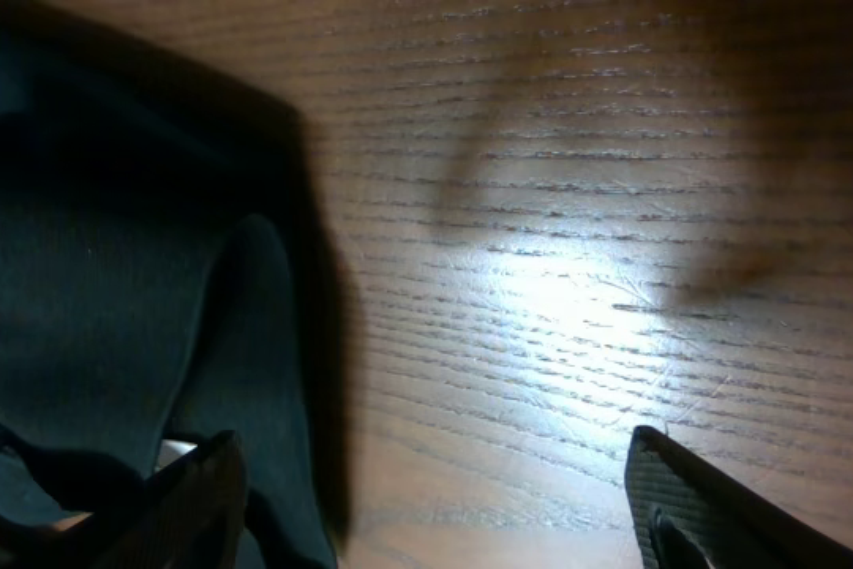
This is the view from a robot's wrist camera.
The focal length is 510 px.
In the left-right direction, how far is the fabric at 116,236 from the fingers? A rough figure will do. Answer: 3 inches to the left
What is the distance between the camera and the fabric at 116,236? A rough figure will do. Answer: about 5 inches
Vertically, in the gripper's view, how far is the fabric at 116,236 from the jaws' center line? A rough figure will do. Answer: 1 inch up
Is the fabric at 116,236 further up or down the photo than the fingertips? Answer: up
